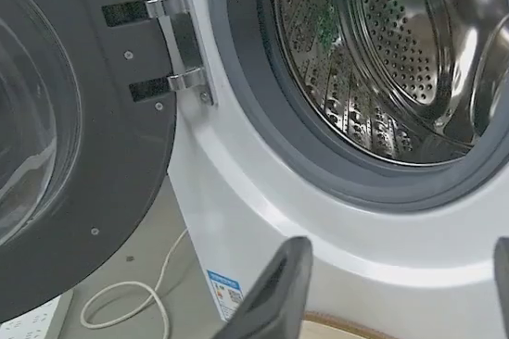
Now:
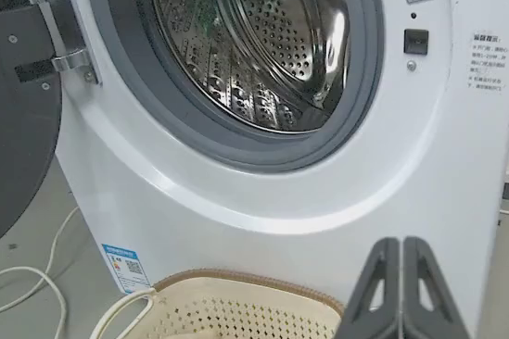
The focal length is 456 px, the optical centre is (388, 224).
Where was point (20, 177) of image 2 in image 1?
[128, 202]
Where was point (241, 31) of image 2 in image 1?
[362, 51]
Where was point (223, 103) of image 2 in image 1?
[340, 128]
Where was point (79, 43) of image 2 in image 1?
[196, 61]
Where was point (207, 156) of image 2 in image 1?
[319, 189]
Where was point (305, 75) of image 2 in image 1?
[427, 99]
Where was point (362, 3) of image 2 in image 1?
out of view
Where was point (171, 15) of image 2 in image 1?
[293, 34]
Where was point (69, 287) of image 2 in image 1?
[174, 308]
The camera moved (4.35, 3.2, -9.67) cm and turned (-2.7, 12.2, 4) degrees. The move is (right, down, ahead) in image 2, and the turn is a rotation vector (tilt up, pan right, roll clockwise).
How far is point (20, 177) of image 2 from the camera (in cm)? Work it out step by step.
In image 1: (128, 202)
Lens distortion: too large to triangulate
Estimated depth ≈ 52.0 cm
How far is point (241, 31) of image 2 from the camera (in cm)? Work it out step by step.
In image 1: (362, 51)
Lens distortion: small
Corrected for the turn = (362, 51) rotated by (2.7, -12.2, -4) degrees = (247, 24)
Parallax in y = 24 − 31 = -7 px, too small to triangulate
Estimated depth ≈ 69.4 cm
